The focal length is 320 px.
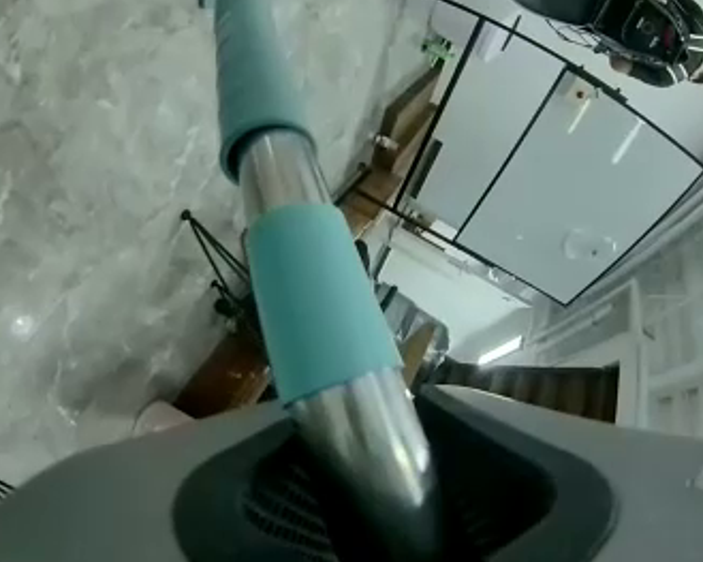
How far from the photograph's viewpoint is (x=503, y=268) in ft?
6.405

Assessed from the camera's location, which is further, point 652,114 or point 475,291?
point 475,291

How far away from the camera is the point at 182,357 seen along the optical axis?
133.4 cm

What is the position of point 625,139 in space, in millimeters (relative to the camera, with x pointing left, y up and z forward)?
(-1292, 641, 1118)

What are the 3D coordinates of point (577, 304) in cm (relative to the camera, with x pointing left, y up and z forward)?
(-261.0, -33.9, 324.0)

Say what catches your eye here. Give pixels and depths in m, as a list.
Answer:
- flat mop [310, 315]: 0.088 m

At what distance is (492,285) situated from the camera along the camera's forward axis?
4094 mm

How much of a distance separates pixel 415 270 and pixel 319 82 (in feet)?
12.194

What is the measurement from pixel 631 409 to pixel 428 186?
283.4cm

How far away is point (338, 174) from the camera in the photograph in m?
1.910

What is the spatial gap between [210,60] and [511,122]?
2.681m

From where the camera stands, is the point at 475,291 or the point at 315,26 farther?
the point at 475,291

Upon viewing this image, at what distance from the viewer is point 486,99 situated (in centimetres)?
238.9

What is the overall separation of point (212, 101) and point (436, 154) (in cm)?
274.3

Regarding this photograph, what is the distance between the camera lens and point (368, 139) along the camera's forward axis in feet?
6.764

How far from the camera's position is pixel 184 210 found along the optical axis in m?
0.858

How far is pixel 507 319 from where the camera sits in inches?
173.81

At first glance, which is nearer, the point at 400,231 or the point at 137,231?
the point at 137,231
